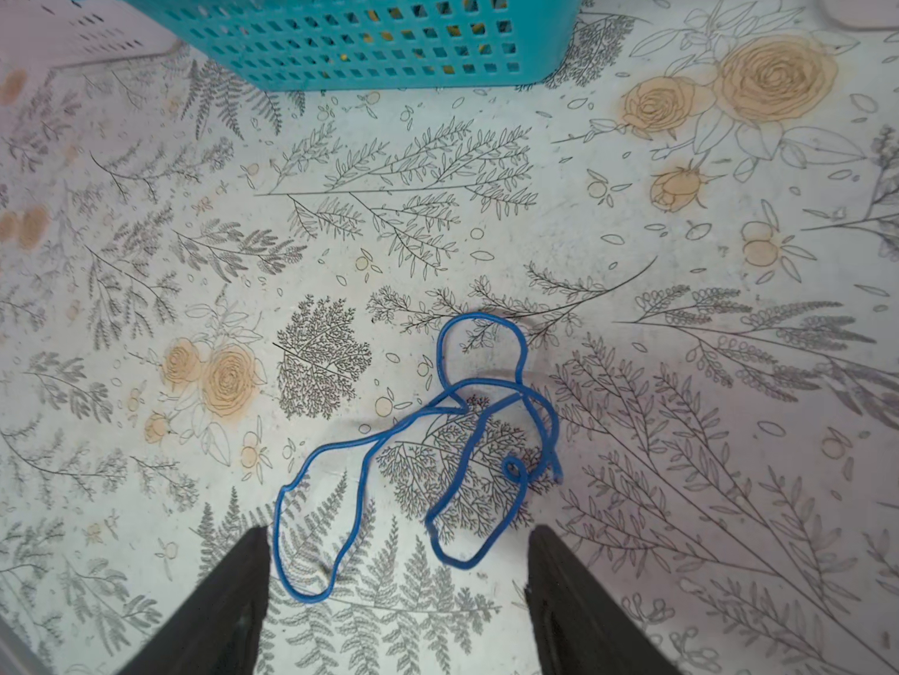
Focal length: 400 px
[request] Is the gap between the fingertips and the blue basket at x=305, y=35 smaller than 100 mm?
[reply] No.
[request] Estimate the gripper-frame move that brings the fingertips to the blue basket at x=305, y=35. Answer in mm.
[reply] The gripper should go 41 mm left, 117 mm up and 163 mm forward.
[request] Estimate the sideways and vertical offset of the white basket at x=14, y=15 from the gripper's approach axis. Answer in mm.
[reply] Go 271 mm left and 144 mm up.
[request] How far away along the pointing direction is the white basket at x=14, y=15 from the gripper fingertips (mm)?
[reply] Approximately 287 mm.
